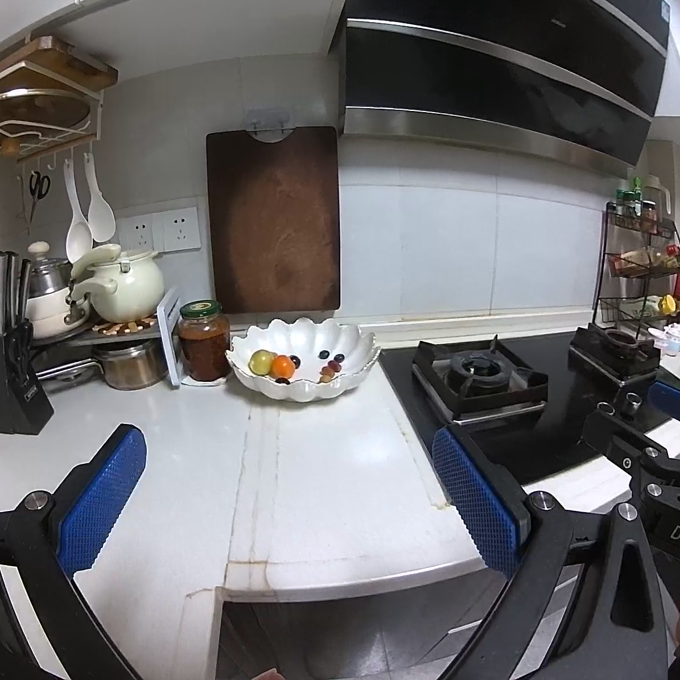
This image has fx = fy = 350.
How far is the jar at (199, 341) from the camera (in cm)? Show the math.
Real size ≈ 9.6 cm
Edge pixels: (182, 346), (230, 334)
Size in the image = √((230 - 182)² + (346 - 334)²) = 49 px
Depth = focal length · real size / size in the image = 350 · 9.6 / 49 = 68.6 cm
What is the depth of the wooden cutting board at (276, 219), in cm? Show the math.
Real size ≈ 26.8 cm
Edge pixels: (209, 222), (338, 218)
Size in the image = √((338 - 209)² + (222 - 218)²) = 129 px
Depth = focal length · real size / size in the image = 350 · 26.8 / 129 = 72.7 cm
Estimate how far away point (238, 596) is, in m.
0.277
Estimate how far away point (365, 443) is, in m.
0.483
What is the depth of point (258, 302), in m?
0.754
